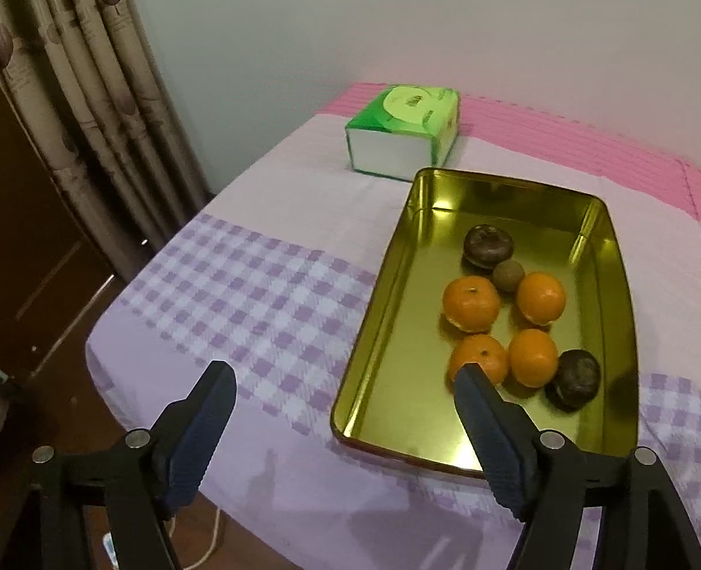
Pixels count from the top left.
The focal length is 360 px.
Depth check: which is nearer the camera, the green tissue box at (403, 131) or the gold tin tray at (383, 343)?
Answer:
the gold tin tray
How far is it from the green tissue box at (403, 131) over to the gold tin tray at (383, 343) in mm? A rough figure will do. Spell it out.
Answer:
two hundred seven millimetres
Of the surface at (284, 530) and the surface at (570, 127), is the latter farther from the camera? Write 1 for yes and 0 for no.
Answer:
1
Depth of the surface at (431, 286) from the viewer in mm? A rough figure will do. Spell it out.
Answer:
two hundred eighty-one millimetres
Not the pixel distance, the real one: how far is the surface at (279, 264) from the surface at (570, 127) in mm? A rough figure will do. Spell it out.
Answer:
four hundred fifty-one millimetres
Guess how far the surface at (279, 264) is from the lens. I need it in mm. A rough figure will do. Spell it out.
Answer:
three hundred seventeen millimetres
